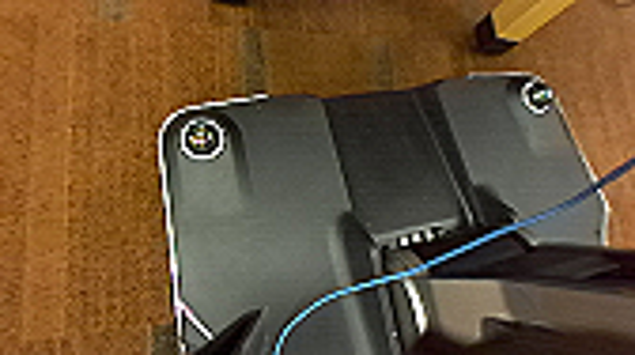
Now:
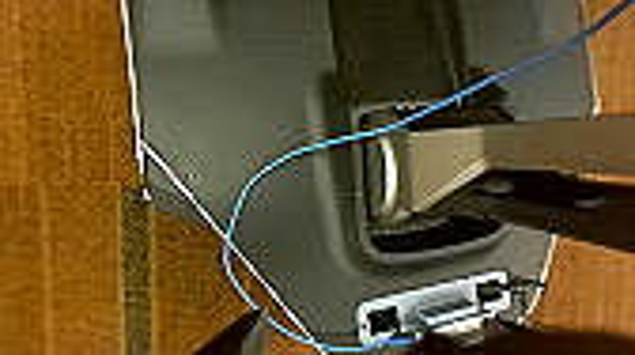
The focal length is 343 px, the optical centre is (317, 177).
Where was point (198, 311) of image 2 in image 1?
out of view
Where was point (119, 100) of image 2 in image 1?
[152, 243]
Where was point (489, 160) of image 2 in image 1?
[512, 312]
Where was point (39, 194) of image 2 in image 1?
[74, 345]
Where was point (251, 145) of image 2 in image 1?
[281, 292]
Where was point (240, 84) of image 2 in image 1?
[266, 236]
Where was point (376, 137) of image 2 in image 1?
[400, 280]
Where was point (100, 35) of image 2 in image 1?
[137, 187]
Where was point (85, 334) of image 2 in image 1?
out of view
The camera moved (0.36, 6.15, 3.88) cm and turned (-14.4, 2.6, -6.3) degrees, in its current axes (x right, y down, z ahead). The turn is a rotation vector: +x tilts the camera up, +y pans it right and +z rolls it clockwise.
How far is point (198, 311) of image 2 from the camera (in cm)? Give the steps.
Same point in image 1: out of view, so can't triangulate
Depth: about 66.4 cm
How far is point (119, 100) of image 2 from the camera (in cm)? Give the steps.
Same point in image 1: (152, 243)
Lens distortion: small
Corrected for the turn = (152, 243) rotated by (14.4, -2.6, 6.3) degrees = (133, 137)
Shift in y = 137 - 100 = 37 px
Pixels from centre = 137 - 177 = -40 px
Depth = (focal length * move down - pixels from centre * move ahead) / shift = (343 * 6.15 - (-40) * 3.88) / 37 = (2109.45 - (-155.2)) / 37 = 2264.65 / 37 = 61.2 cm
